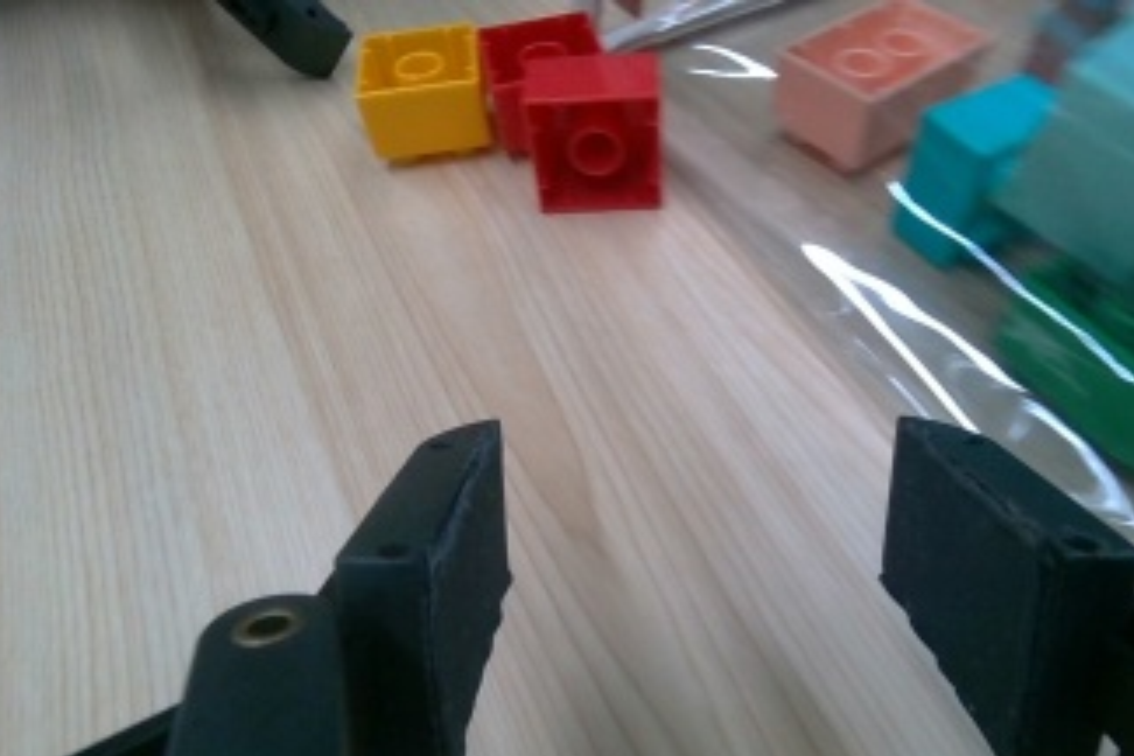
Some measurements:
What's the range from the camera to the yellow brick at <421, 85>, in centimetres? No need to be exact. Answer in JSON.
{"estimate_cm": 19}

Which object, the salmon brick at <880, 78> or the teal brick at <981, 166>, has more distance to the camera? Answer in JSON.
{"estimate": "salmon brick"}

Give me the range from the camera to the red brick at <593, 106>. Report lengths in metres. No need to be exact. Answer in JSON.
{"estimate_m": 0.17}

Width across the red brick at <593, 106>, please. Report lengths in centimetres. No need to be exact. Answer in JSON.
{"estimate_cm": 3}

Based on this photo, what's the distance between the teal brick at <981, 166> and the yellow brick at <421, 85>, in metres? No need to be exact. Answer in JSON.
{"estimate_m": 0.13}

